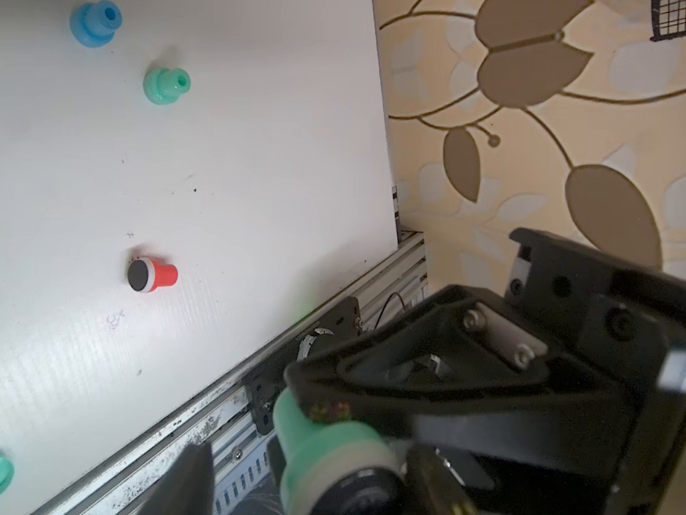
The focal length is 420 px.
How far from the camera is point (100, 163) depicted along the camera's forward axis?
0.298m

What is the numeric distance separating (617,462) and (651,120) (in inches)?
20.45

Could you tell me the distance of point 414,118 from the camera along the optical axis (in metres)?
0.674

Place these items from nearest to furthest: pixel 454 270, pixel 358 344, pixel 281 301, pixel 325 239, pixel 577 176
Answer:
1. pixel 358 344
2. pixel 281 301
3. pixel 325 239
4. pixel 577 176
5. pixel 454 270

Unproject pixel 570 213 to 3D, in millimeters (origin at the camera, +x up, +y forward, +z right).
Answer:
(58, 591, 307)

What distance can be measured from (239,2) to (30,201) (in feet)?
0.837

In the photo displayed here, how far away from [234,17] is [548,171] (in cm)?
45.0

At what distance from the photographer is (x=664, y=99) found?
491 millimetres

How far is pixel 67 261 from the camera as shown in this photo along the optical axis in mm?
288

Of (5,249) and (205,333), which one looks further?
(205,333)

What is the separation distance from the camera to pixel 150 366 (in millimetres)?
350

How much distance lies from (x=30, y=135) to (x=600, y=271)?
1.071 ft

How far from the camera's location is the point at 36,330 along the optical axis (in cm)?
27.7

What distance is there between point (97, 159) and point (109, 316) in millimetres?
115

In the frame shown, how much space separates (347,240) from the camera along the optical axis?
1.837 ft

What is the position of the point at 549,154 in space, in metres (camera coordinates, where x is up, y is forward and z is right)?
(0.133, 0.580, 0.277)

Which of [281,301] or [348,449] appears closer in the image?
[348,449]

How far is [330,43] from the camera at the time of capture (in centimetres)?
49.4

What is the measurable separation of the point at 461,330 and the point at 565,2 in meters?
0.531

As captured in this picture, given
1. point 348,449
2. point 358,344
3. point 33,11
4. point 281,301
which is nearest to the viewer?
point 348,449

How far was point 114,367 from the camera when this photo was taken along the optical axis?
0.325 meters

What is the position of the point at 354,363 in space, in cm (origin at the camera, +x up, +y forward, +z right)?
(-2.7, 11.7, 0.2)

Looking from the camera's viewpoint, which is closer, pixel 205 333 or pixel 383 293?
pixel 205 333
